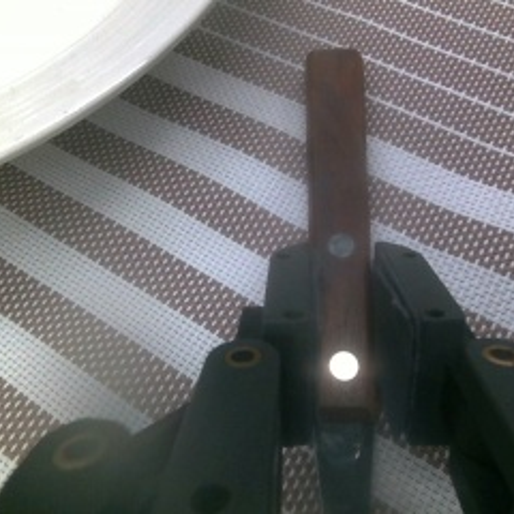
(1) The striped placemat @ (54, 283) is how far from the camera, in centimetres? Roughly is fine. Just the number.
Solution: 12
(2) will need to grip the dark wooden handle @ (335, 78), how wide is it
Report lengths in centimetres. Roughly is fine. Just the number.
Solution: 1
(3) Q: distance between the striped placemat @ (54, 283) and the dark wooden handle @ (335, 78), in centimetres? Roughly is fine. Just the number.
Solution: 9
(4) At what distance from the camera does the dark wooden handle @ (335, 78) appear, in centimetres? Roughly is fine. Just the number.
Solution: 11
